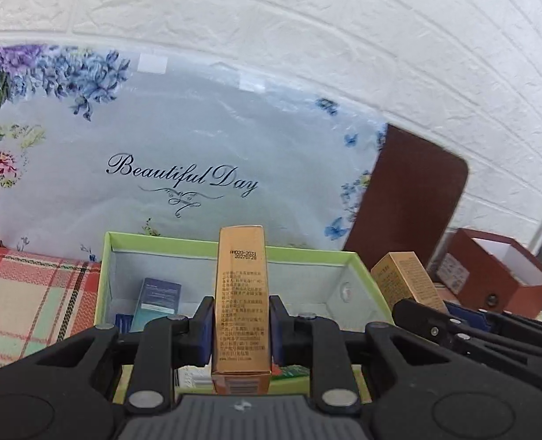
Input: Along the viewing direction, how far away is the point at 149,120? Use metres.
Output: Roughly 0.313m.
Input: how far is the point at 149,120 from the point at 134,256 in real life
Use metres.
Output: Best guess: 0.140m.
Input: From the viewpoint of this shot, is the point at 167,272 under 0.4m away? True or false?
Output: true
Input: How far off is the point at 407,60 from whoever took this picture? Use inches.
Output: 14.9in from the camera.
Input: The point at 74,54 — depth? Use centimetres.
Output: The point at 74,54 sits about 25.8cm away.
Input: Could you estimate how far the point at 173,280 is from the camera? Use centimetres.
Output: The depth is 32.3cm.
